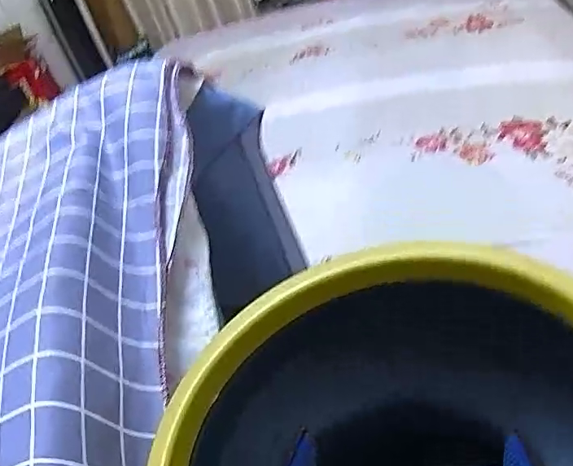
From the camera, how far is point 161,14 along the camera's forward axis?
2603mm

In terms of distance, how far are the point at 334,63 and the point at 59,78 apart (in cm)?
151.3

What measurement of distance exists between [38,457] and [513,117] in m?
1.147

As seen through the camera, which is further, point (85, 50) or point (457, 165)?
point (85, 50)

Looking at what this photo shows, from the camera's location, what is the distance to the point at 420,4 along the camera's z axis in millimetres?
1766

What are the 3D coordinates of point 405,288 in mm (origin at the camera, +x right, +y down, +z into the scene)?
(59, 28, 243)

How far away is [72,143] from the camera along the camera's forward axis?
0.355m

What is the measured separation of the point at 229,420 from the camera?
0.238 m

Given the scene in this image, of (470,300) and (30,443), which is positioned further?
(470,300)

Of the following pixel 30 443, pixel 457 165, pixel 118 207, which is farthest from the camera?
pixel 457 165

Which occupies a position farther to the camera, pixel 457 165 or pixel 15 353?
pixel 457 165

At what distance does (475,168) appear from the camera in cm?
97.3

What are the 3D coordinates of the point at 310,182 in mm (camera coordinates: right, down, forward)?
(51, -110, 1108)

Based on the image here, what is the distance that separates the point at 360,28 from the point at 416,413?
1700mm

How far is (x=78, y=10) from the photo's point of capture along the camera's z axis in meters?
2.097

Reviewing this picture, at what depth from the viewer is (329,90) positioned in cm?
141.9

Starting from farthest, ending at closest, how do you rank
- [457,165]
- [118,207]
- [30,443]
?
[457,165] → [118,207] → [30,443]

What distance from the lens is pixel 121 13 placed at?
2.507 metres

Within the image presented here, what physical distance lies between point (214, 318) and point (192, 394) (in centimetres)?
9.1

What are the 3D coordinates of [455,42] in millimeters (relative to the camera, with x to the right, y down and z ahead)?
(492, -615, 1437)

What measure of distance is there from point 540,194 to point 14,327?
89.2cm

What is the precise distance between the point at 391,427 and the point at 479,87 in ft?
3.725

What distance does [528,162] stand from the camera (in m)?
0.938
